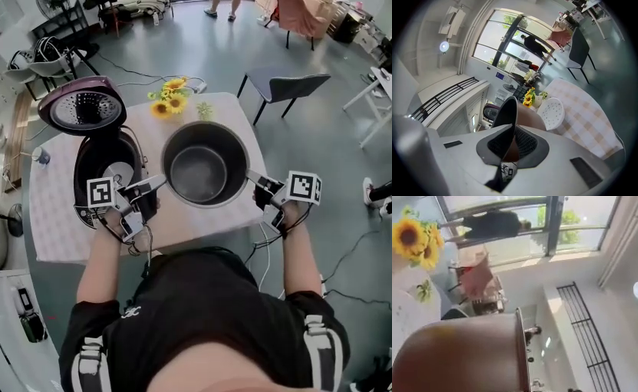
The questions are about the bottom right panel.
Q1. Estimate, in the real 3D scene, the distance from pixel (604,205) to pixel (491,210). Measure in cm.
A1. 291

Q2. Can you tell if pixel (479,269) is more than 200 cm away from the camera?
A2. yes

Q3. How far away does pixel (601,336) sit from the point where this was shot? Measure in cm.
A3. 419

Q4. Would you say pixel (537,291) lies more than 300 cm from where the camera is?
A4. yes

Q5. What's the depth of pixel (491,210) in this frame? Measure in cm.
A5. 314

